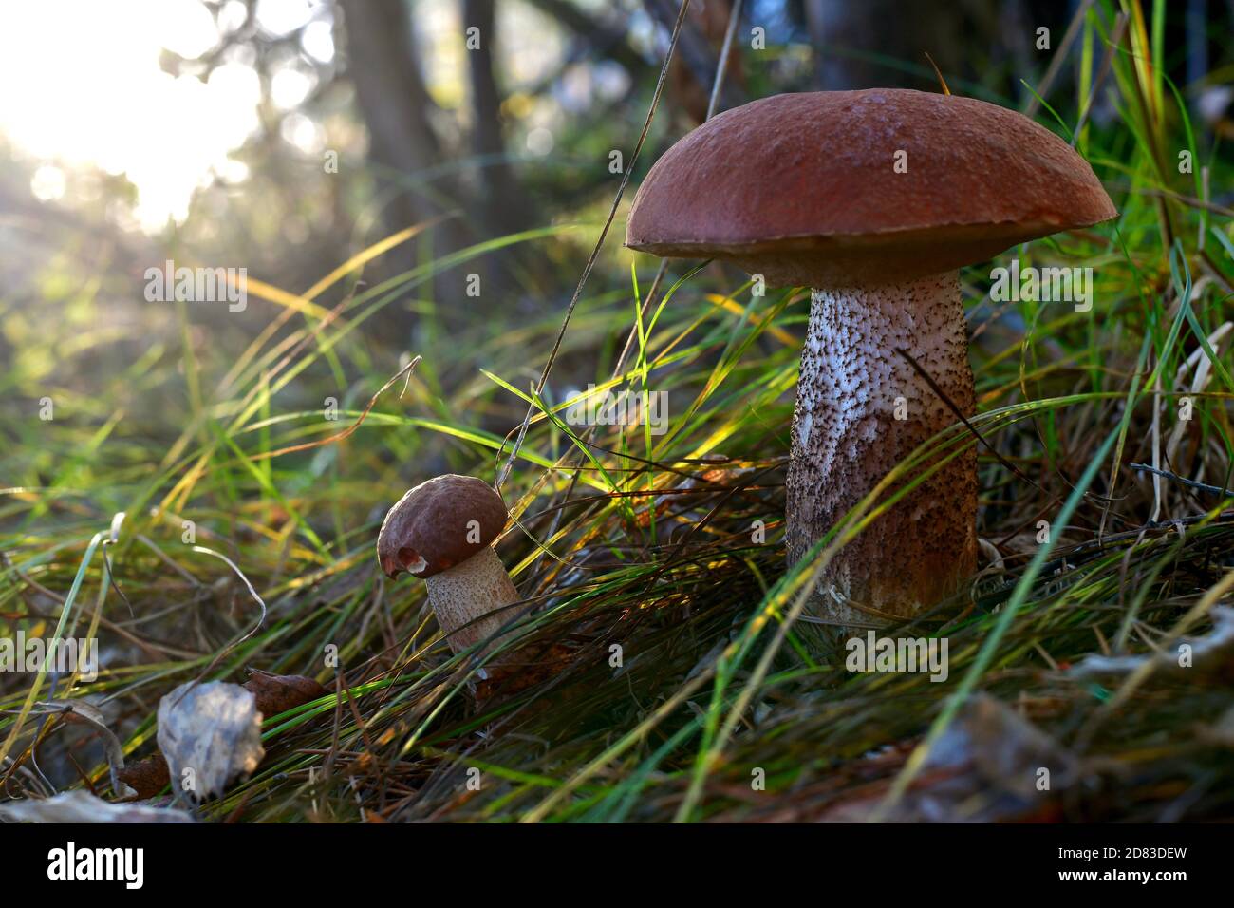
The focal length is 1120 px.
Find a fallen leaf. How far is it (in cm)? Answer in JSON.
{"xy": [209, 736], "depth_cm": 30.7}
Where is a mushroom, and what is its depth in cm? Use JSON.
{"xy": [870, 296], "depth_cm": 31.6}
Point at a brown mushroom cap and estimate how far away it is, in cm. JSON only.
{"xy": [855, 193], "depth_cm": 26.8}
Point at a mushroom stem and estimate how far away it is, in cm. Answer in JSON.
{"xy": [877, 438], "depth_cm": 32.3}
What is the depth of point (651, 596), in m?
0.345
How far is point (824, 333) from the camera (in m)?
0.326
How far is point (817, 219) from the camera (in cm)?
26.7
